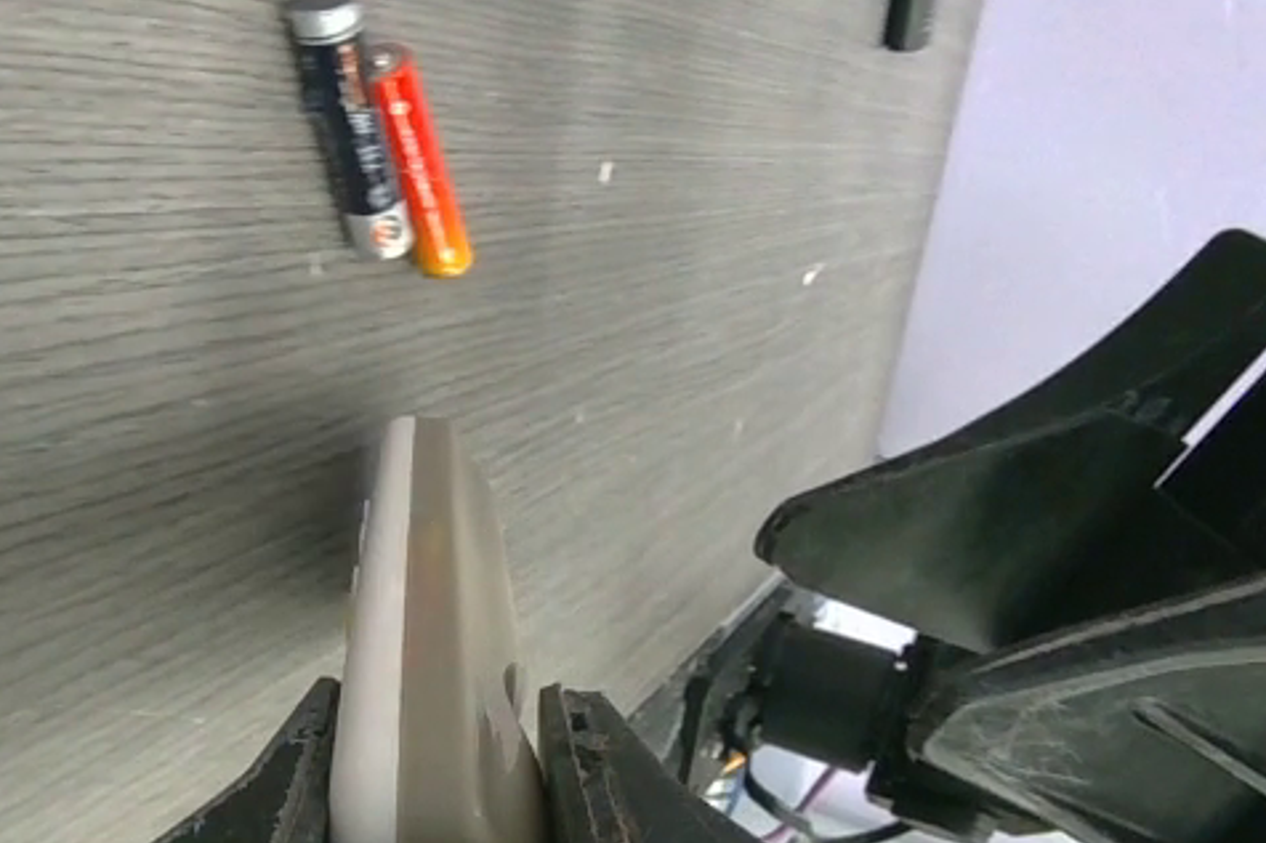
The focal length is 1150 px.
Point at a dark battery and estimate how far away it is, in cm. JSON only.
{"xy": [325, 14], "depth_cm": 16.4}
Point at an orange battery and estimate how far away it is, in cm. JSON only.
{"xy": [397, 89], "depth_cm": 18.2}
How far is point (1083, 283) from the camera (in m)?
0.706
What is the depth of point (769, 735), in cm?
55.5
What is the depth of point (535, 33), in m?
0.232
